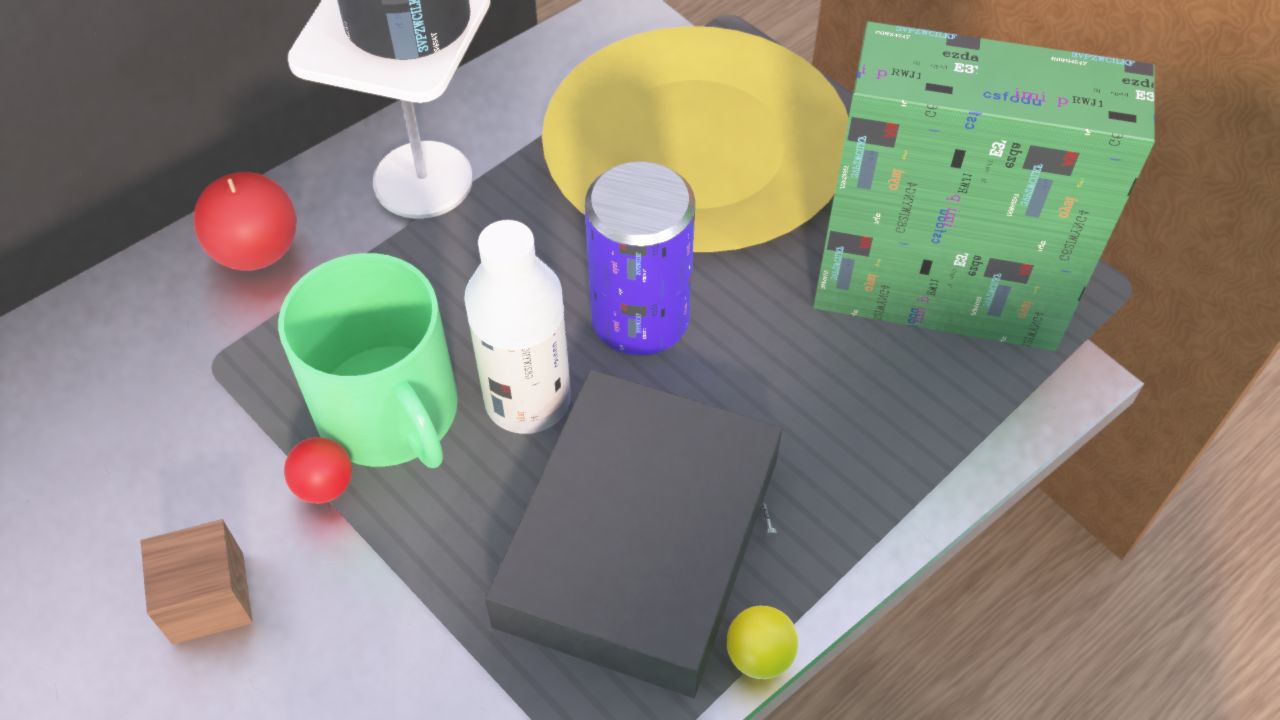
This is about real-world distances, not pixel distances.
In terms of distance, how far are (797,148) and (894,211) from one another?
0.18 metres

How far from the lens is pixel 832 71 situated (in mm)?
1352

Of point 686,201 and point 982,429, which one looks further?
point 982,429

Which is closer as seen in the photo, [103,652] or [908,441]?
[103,652]

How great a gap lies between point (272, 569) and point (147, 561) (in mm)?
74

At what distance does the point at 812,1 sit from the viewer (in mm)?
1943

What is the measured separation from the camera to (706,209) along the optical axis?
0.91 m

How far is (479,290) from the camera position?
0.71m

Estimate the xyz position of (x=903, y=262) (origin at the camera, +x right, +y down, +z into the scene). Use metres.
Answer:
(0.166, -0.061, 0.803)

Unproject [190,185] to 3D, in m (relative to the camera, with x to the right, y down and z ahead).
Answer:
(-0.392, -0.152, 1.113)

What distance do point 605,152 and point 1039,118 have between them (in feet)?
1.14

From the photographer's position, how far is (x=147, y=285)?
877 mm

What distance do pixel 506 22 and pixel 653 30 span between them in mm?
291

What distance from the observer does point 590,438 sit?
75.6cm

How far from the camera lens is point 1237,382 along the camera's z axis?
113.2 centimetres

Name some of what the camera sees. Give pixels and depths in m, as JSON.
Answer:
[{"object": "cube", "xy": [195, 582], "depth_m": 0.704}, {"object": "bottle", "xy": [518, 331], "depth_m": 0.717}]

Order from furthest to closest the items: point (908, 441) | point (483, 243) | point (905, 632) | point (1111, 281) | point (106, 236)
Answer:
point (905, 632)
point (106, 236)
point (1111, 281)
point (908, 441)
point (483, 243)

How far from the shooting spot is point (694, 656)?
680 mm
